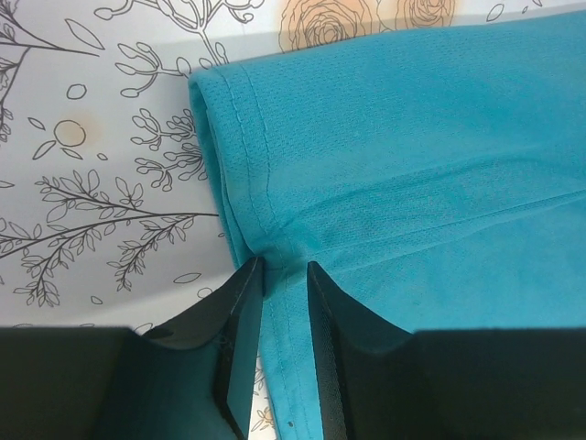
Question: Is pixel (207, 311) nearer to the camera than pixel (524, 16), or the other way round?
Answer: pixel (207, 311)

Question: Of pixel (416, 98) and pixel (239, 64), which lies nearer to the camera?
Answer: Closer: pixel (239, 64)

Question: Which is farther away in this picture, pixel (450, 194) or pixel (213, 335)?
Answer: Pixel (450, 194) is further.

Question: Could you tell me how far apart pixel (207, 311) and pixel (416, 98) really are in cm?
Answer: Around 10.7 cm.

Question: From this vantage point, how far off is pixel (461, 196) in cm?
Answer: Maybe 17.3 cm.

